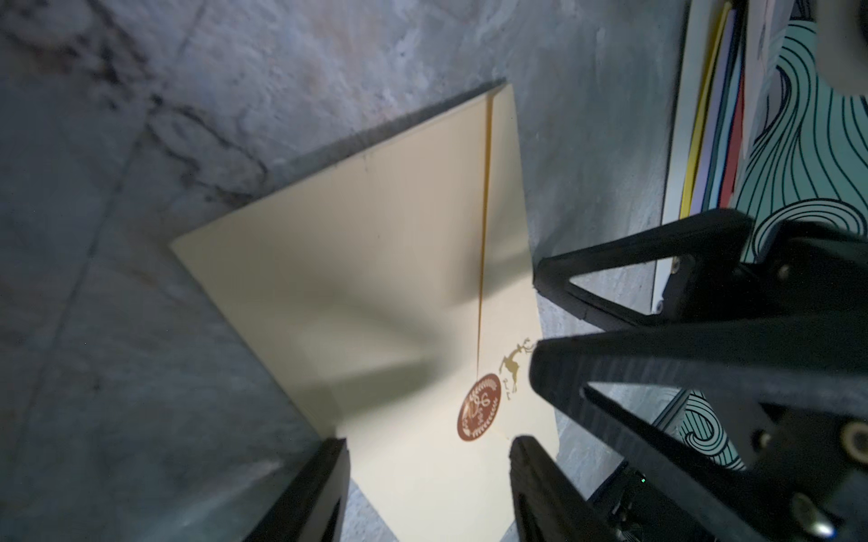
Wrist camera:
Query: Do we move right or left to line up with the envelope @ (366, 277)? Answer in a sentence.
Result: Compared with the jaws, the envelope @ (366, 277) is off to the left.
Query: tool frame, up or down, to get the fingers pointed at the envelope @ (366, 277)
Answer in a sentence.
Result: In the gripper's frame, the vertical direction toward the envelope @ (366, 277) is up.
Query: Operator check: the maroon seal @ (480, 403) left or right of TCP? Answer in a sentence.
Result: To line up with the maroon seal @ (480, 403), the gripper must shift right.
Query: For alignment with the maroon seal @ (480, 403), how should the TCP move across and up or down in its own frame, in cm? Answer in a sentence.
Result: Aligning the claw with the maroon seal @ (480, 403) in gripper coordinates takes 2.5 cm right and 2.7 cm down.
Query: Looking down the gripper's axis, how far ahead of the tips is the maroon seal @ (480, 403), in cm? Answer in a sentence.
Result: The fingertips would come level with the maroon seal @ (480, 403) after a forward move of 4.0 cm.
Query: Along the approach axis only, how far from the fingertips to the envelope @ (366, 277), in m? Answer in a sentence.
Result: Along where the gripper points, the separation between its tips and the envelope @ (366, 277) is 0.019 m.
